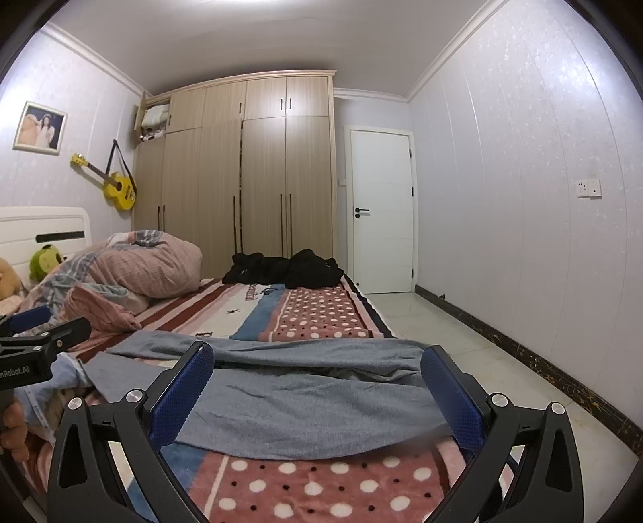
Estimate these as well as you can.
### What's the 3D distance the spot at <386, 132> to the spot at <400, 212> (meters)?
1.02 m.

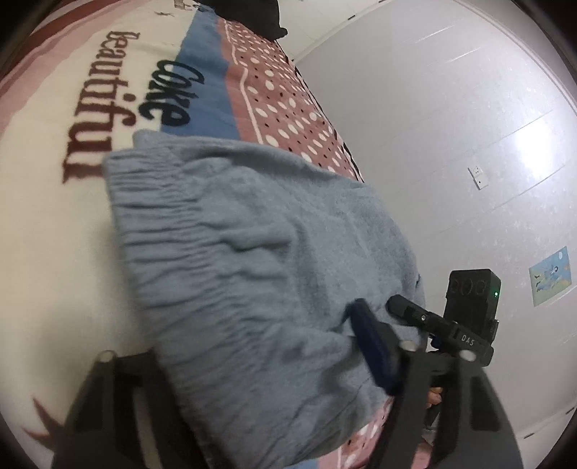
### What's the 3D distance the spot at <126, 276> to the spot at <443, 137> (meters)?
1.79 m.

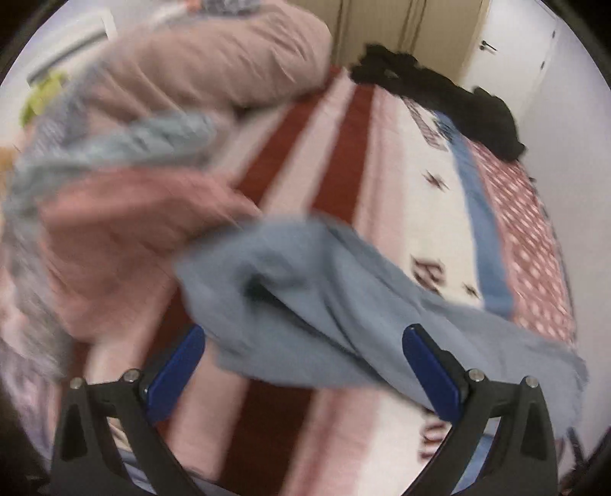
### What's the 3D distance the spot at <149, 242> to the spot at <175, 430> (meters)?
0.21 m.

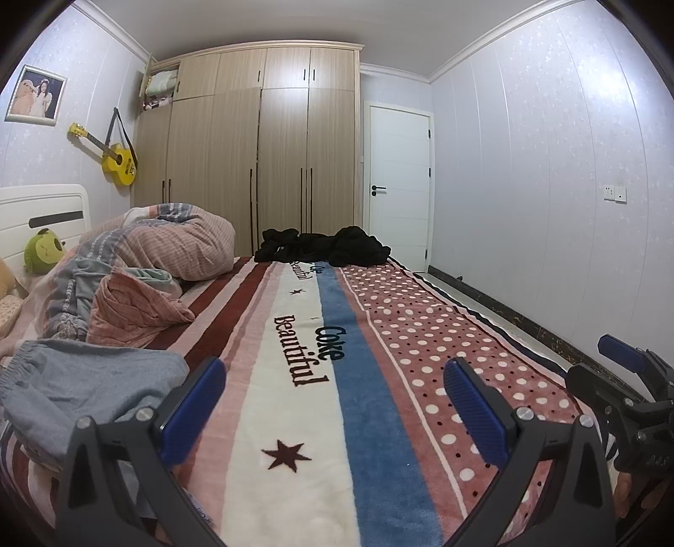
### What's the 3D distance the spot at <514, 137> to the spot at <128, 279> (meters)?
2.36 m.

